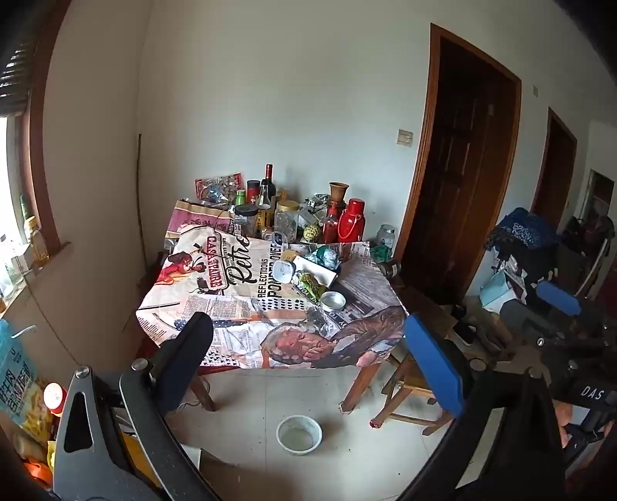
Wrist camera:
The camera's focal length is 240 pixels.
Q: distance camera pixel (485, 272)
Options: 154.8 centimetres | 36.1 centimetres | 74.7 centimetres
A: 154.8 centimetres
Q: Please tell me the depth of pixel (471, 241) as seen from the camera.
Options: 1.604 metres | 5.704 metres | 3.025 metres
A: 1.604 metres
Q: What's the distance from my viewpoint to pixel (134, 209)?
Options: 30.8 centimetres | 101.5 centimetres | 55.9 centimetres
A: 101.5 centimetres
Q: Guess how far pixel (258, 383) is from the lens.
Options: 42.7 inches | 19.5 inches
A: 42.7 inches
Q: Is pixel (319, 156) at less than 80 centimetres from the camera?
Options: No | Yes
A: No
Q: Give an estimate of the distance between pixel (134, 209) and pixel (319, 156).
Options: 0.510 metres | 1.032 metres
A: 1.032 metres
